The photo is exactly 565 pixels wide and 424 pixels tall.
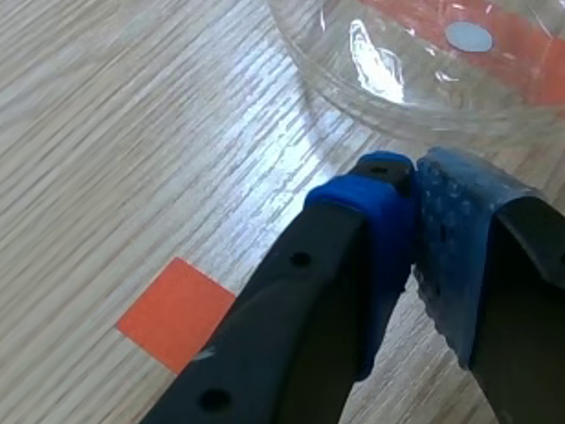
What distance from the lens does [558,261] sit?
8.7 cm

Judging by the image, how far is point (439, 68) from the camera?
17.4 centimetres

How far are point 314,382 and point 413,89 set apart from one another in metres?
0.105

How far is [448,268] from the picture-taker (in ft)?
0.370

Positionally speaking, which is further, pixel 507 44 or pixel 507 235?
pixel 507 44

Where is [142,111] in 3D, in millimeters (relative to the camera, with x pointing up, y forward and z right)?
(26, 188, -36)

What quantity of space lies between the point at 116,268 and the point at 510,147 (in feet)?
0.308

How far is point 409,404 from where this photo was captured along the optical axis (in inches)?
5.56

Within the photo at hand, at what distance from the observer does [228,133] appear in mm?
180

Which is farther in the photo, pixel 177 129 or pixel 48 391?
pixel 177 129

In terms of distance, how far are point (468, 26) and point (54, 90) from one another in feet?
0.363

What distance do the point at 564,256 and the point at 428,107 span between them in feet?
0.280

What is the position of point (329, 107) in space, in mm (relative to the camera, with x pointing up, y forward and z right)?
(26, 178, 12)

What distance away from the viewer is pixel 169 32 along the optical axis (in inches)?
7.85

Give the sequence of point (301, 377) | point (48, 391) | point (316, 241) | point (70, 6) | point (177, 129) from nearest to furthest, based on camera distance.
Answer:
point (301, 377), point (316, 241), point (48, 391), point (177, 129), point (70, 6)

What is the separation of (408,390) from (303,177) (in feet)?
0.179

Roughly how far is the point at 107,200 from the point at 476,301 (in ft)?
0.336

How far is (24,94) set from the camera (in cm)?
19.9

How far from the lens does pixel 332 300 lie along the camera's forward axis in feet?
0.290

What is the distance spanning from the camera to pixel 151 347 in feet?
0.518

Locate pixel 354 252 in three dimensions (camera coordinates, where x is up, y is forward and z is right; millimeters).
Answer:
(-5, 98, 10)

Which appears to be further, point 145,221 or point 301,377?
point 145,221

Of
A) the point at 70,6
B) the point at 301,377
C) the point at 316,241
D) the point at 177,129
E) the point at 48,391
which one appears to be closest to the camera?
the point at 301,377
